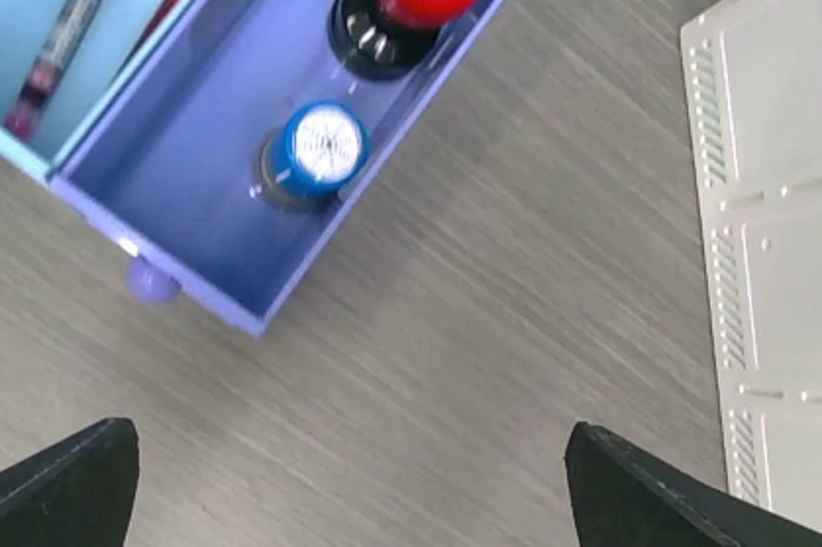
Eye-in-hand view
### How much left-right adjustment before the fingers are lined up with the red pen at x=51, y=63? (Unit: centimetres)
left: 11.0 cm

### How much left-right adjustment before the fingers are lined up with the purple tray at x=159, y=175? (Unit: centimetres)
left: 7.5 cm

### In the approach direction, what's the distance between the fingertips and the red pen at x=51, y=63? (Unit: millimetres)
172 mm

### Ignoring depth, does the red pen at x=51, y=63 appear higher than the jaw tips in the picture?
yes

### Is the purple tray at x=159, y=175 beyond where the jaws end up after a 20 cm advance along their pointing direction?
no

